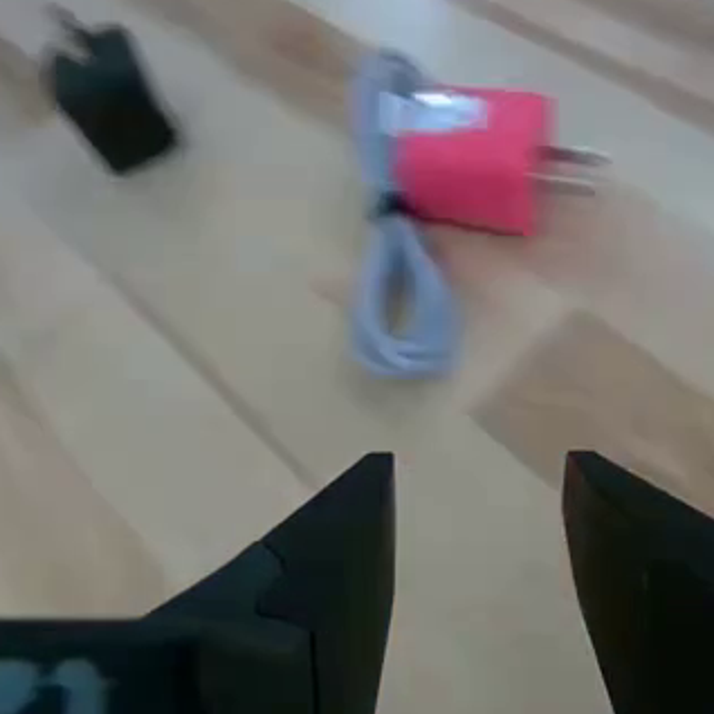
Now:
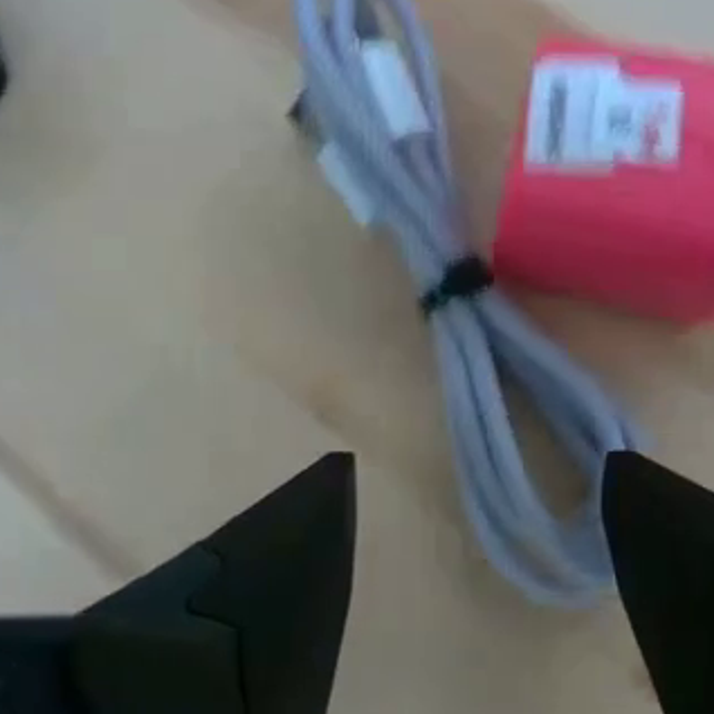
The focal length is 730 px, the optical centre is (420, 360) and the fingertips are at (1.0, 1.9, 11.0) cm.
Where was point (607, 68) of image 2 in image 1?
[439, 91]
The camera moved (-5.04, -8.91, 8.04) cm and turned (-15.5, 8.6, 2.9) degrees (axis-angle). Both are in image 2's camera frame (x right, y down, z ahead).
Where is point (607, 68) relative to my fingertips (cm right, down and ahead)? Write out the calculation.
Same point in image 1: (439, 91)
Lens distortion: small
Corrected for the turn = (439, 91) rotated by (15.5, -8.6, -2.9) degrees = (301, -167)
Disparity in x = 301 − 607 = -306 px
Pixels from centre = 301 − 420 = -119 px
Depth = (focal length × move right − pixels from centre × move ahead) ÷ disparity = (730 × (-5.04) − (-119) × 8.04) ÷ (-306) = (-3679.2 − (-956.76)) ÷ (-306) = -2722.44 ÷ (-306) = 8.9 cm
Right of the camera = (x − centre x) × depth ÷ focal length = (607 − 420) × 8.9 ÷ 730 = 2.3 cm
Down from the camera = (y − centre y) × depth ÷ focal length = (68 − 360) × 8.9 ÷ 730 = -3.6 cm
From the fingertips = (right, down, depth) − fingertips = (2.3, -3.6, 8.9) − (1.0, 1.9, 11.0) = (1.3, -5.5, -2.1) cm
Would the fingertips close on that exact spot? no
